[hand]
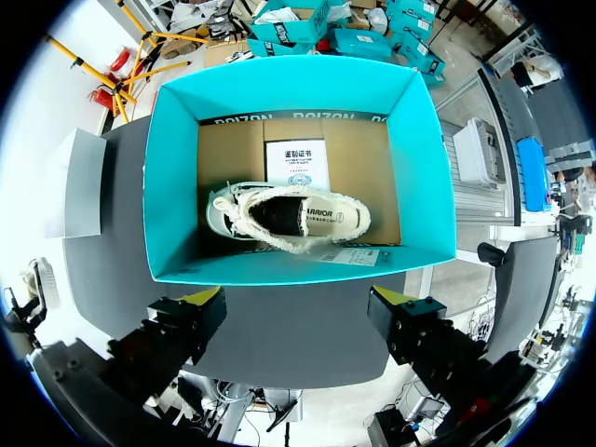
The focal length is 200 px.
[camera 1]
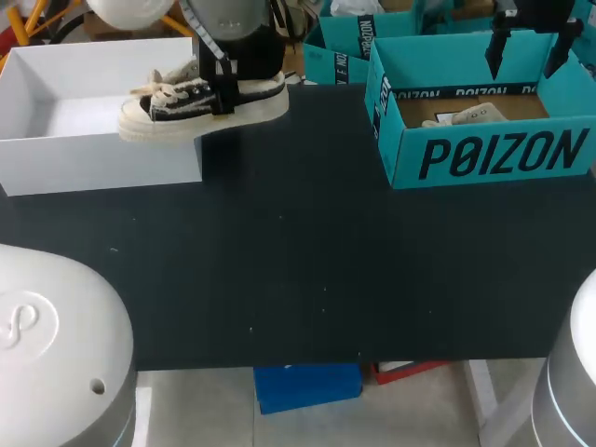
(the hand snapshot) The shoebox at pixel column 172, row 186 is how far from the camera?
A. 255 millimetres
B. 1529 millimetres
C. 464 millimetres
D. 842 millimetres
A
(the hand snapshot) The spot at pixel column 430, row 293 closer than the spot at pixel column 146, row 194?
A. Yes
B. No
B
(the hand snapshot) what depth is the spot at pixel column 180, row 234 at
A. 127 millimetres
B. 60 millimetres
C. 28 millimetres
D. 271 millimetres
D
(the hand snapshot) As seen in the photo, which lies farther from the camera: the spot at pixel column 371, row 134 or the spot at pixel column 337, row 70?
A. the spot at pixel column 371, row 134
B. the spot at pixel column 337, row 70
A
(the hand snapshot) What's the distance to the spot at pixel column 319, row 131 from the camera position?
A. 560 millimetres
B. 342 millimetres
B
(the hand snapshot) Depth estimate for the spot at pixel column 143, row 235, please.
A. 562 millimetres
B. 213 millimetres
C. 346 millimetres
C
